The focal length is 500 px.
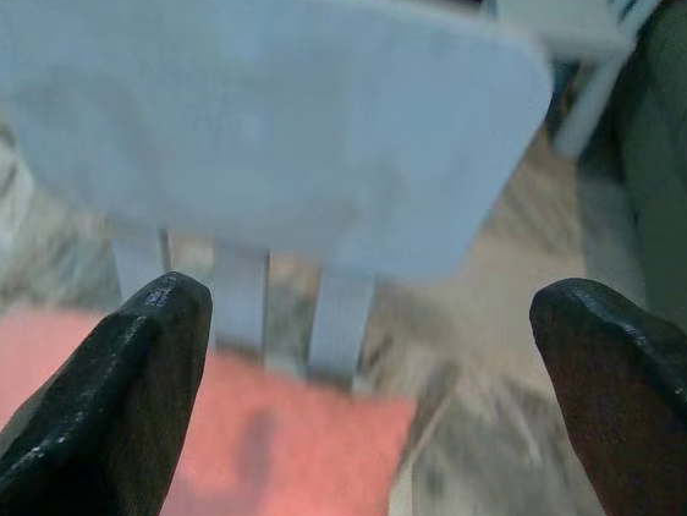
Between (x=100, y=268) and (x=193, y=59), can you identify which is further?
(x=100, y=268)

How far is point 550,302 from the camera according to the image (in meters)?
0.096

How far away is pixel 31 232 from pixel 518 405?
37.07 inches

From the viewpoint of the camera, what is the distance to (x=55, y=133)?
1.095 ft

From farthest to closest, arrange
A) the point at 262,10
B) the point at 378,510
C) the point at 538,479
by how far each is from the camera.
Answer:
the point at 538,479, the point at 378,510, the point at 262,10

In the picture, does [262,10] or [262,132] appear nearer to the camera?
[262,10]

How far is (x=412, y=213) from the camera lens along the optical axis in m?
0.318

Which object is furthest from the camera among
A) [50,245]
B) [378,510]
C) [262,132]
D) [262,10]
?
[50,245]

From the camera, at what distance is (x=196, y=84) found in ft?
0.945

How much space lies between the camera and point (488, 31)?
0.796ft

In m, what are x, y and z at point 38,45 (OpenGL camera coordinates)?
(-0.181, 0.126, -0.292)

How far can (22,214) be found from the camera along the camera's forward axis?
0.956 meters

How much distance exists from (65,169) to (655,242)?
0.926 meters

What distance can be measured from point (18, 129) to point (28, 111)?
0.021 meters

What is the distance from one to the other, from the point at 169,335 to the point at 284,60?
8.88 inches

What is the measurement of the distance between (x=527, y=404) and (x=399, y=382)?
0.218 metres

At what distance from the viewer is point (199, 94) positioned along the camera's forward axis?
0.292 meters

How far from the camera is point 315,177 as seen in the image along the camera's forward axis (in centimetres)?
31.4

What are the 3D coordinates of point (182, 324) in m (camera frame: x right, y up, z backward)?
(-0.028, -0.012, -0.085)

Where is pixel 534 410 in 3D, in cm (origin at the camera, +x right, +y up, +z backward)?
(32.1, -25.6, -83.5)

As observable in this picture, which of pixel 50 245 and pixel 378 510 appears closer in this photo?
pixel 378 510

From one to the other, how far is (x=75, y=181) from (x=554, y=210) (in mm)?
963

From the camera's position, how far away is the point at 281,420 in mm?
388
